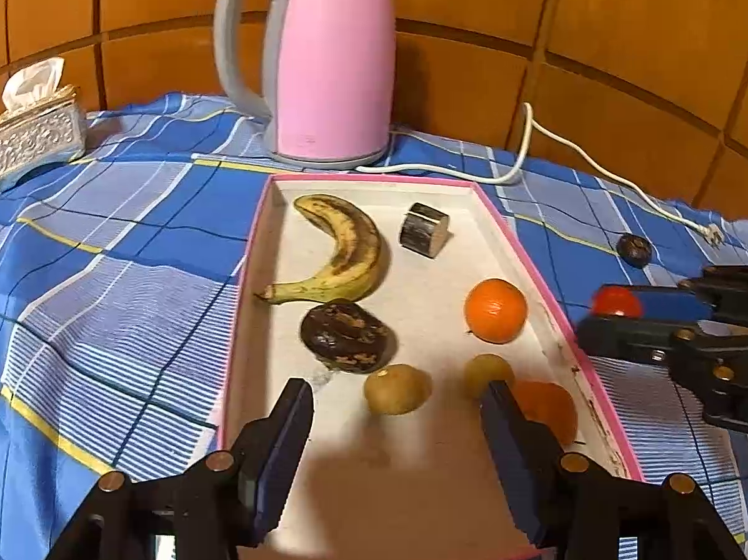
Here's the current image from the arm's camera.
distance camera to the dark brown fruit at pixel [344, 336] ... 184 mm
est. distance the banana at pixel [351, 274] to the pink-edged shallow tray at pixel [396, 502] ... 135 mm
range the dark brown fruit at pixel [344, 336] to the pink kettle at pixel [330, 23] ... 285 mm
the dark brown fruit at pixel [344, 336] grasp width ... 47 mm
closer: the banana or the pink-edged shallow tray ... the pink-edged shallow tray
